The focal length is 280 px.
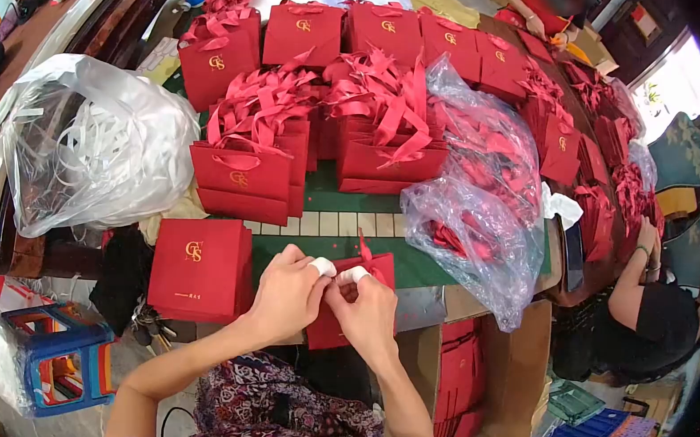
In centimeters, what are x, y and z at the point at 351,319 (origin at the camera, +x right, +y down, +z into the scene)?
(0.4, 12.3, 31.9)

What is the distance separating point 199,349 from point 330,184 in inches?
12.52

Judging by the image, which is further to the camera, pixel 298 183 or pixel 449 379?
pixel 449 379

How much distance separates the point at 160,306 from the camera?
0.321 m

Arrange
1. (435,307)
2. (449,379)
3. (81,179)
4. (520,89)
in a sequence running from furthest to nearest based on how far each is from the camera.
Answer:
(449,379)
(520,89)
(435,307)
(81,179)

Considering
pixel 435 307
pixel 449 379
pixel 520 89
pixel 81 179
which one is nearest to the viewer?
pixel 81 179

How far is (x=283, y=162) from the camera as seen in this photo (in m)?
0.338

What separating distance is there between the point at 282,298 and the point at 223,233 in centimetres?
15.2

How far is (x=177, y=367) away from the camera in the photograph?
241 mm

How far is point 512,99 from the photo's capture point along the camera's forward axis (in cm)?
53.1

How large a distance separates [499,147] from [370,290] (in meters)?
0.326

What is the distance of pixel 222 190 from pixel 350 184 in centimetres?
18.9

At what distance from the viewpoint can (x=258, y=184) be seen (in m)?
0.362

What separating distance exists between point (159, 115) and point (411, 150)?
332 millimetres

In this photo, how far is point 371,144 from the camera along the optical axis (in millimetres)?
343

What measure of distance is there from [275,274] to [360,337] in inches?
5.05

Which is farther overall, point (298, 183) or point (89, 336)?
point (89, 336)

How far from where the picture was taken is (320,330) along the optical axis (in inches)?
15.43

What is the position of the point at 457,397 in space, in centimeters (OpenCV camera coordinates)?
(36.6, 56.4, 69.0)

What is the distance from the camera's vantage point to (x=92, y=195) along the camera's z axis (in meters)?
0.199

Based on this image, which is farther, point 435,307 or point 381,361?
point 435,307

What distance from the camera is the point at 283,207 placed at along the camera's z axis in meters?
0.394

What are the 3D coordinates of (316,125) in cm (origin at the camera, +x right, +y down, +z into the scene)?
(-5.5, -15.7, 44.4)
